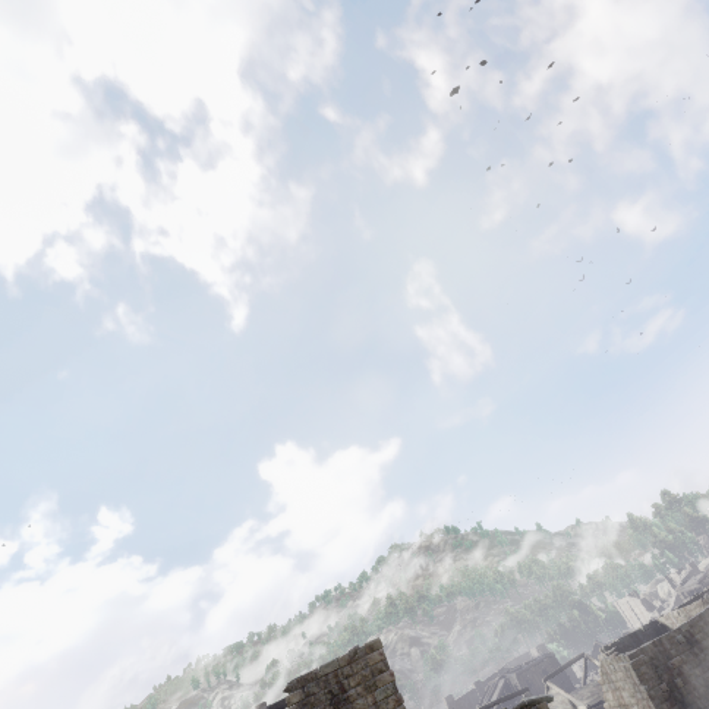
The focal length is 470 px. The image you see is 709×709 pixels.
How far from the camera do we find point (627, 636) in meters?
34.9

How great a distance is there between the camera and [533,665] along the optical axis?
5341cm

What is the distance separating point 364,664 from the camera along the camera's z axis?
19.3 m

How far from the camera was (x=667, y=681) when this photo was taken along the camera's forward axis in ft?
82.1

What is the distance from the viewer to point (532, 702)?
62.8 ft

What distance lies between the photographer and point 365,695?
61.2ft

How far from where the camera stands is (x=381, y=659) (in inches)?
762

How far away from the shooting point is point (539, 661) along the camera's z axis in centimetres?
5373
